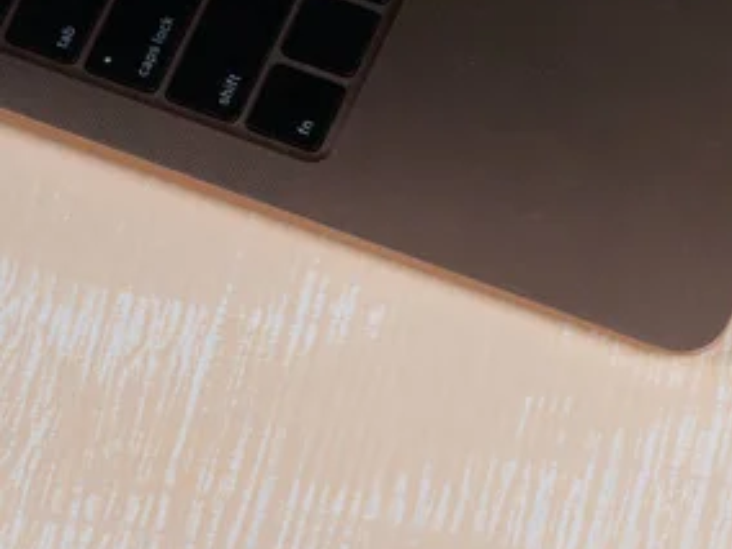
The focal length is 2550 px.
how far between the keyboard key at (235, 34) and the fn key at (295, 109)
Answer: 2 centimetres.
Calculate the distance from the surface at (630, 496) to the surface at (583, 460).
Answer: 1 centimetre.
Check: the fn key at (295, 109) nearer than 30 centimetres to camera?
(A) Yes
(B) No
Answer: (B)
